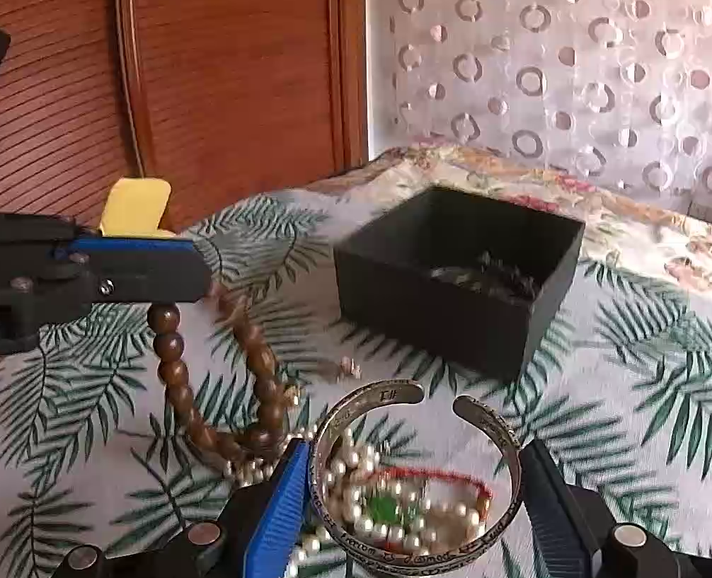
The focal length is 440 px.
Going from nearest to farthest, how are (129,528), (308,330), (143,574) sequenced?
(143,574) → (129,528) → (308,330)

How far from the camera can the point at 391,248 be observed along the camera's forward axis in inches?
12.57

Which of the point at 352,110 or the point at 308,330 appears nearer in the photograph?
the point at 308,330

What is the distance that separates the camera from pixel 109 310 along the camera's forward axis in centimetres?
34.8

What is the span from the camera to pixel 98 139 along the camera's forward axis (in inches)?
30.90

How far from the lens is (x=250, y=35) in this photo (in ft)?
3.256

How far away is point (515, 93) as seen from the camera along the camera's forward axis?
6.080 ft

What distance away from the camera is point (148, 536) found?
173mm

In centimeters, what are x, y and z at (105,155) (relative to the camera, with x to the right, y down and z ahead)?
(-55.5, -30.2, 81.3)

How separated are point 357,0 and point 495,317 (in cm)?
230.6

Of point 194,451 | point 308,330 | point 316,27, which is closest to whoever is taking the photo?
point 194,451

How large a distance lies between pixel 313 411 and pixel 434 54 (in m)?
2.199

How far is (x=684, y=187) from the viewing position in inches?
61.04

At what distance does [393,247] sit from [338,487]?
18.9cm

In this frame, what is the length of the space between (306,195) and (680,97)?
1.838 meters

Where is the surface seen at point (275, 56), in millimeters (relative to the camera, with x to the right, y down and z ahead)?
(-242, -653, 1086)

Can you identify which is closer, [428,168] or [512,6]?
[428,168]

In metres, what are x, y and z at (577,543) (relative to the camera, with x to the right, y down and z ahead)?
(0.041, 0.048, 0.064)

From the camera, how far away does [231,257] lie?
398 mm

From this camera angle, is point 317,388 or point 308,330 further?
point 308,330

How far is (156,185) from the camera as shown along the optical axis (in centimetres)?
65.8

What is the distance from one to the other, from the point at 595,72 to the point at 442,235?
6.006 feet

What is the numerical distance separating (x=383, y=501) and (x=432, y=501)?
0.027 m
